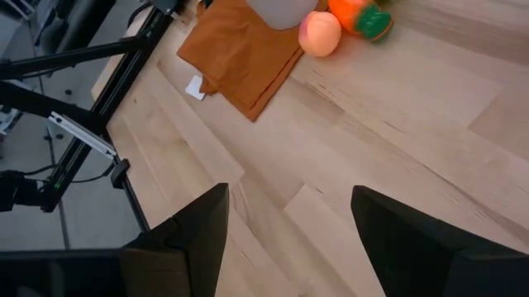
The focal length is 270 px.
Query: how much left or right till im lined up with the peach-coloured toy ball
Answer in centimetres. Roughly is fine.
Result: right by 6 centimetres
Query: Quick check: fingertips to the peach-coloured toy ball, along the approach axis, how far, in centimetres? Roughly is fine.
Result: 24 centimetres
